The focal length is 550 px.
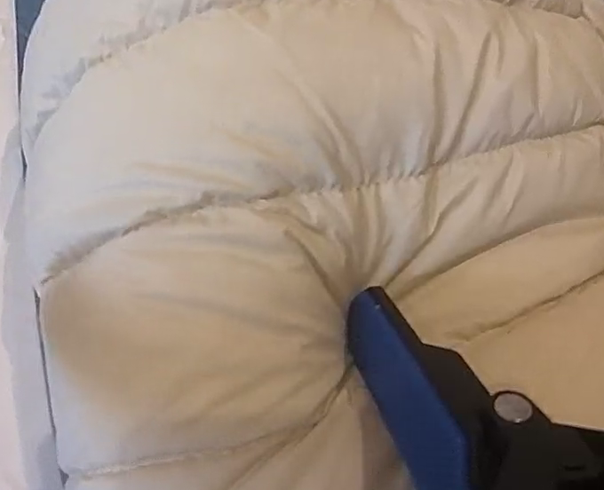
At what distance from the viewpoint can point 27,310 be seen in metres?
0.174

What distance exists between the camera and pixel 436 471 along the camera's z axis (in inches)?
3.38

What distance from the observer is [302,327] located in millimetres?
113

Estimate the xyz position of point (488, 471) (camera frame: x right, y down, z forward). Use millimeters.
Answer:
(31, 36, 79)

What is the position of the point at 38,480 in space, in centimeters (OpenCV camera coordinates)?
(-7.8, 7.9, 14.9)

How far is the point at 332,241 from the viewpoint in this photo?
0.399 ft

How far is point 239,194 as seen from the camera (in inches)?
4.40

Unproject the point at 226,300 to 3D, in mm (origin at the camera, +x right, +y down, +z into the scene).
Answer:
(-14, 11, 107)

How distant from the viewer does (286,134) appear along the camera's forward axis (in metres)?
0.112

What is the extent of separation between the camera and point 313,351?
114mm

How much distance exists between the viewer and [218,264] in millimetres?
108

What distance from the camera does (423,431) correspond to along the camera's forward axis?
0.303ft

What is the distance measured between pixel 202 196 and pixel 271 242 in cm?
1.7
